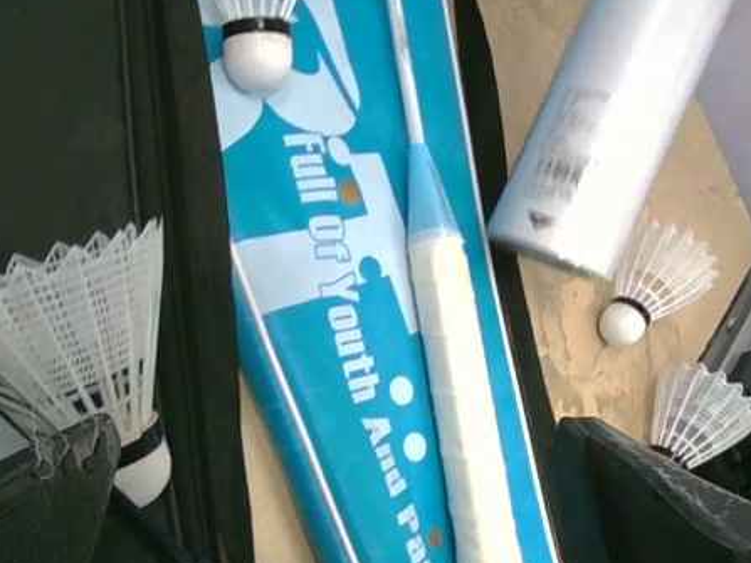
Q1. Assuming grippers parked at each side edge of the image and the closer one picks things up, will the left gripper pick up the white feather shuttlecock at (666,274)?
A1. No.

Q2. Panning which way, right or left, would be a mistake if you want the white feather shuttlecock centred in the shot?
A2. Left.

